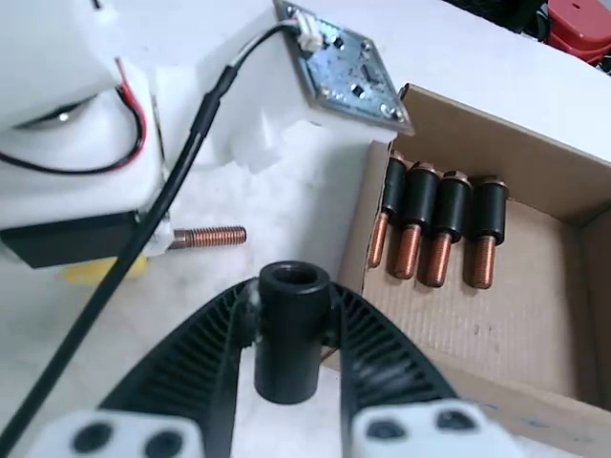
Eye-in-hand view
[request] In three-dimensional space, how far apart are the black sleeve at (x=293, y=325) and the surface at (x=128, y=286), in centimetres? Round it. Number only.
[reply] 11
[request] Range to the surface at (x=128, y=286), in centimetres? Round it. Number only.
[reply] 20
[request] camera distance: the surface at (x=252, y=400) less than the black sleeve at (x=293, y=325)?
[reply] No.
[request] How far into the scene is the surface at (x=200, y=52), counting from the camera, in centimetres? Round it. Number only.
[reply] 28
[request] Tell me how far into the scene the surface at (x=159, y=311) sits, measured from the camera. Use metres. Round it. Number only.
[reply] 0.19
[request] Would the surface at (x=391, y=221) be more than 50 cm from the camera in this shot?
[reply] No.
